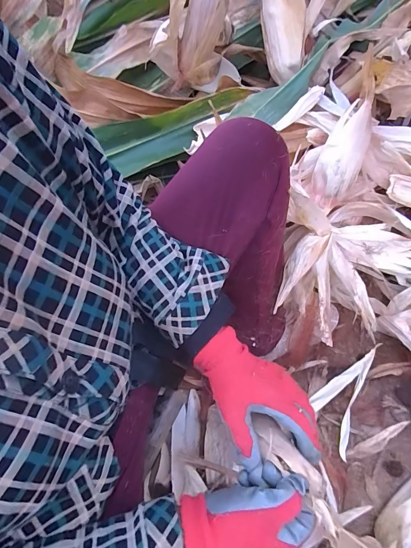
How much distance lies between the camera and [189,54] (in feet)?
2.117

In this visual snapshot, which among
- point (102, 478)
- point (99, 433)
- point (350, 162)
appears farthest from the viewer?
point (350, 162)

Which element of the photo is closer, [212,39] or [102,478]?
[102,478]

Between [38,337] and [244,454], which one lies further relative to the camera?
[244,454]

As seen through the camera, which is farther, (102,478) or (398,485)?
(398,485)

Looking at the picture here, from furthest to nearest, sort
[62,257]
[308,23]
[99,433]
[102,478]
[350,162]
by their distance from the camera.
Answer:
[308,23] > [350,162] > [102,478] > [99,433] > [62,257]

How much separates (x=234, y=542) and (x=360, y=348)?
1.730 ft

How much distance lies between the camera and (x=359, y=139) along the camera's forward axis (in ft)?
1.898

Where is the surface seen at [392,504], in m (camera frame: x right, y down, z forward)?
(0.310, 0.380, 0.575)

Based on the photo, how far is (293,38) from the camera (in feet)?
2.254

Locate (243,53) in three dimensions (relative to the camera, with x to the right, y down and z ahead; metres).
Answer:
(0.087, -0.497, 0.747)

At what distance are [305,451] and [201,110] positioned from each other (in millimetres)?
602

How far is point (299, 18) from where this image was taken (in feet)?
2.225

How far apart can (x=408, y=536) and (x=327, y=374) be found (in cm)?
25.9

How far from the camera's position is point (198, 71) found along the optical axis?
2.043 feet

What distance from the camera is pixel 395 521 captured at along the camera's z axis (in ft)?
1.842

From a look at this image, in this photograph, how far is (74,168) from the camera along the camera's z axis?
0.298 meters

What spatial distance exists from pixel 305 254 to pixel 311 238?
0.038 metres

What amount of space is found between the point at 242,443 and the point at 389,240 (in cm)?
44.6

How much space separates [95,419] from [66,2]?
0.878 m

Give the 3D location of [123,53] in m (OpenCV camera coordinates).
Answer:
(-0.188, -0.508, 0.771)

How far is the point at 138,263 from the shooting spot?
390 mm

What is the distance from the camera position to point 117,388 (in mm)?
296
